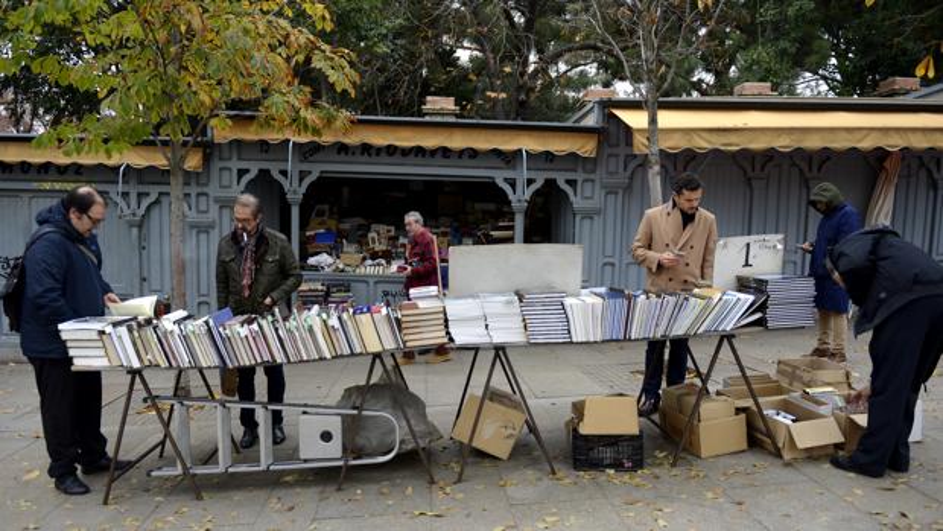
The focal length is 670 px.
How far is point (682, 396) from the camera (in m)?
5.04
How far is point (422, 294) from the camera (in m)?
4.57
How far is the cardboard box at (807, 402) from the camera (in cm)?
493.0
